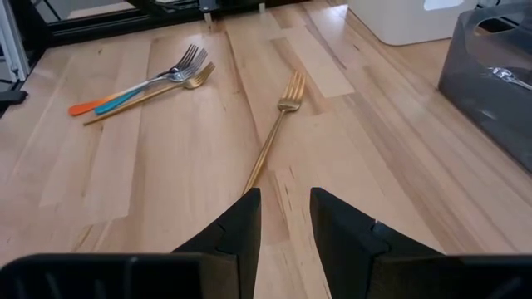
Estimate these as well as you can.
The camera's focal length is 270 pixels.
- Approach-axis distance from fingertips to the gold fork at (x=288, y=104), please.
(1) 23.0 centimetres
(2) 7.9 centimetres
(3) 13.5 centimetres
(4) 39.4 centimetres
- (1) 23.0 centimetres
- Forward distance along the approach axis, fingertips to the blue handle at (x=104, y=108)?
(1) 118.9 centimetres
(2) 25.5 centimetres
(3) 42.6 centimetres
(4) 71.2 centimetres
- (2) 25.5 centimetres
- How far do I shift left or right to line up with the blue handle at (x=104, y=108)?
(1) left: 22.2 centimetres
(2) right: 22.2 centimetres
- (1) left: 22.2 centimetres
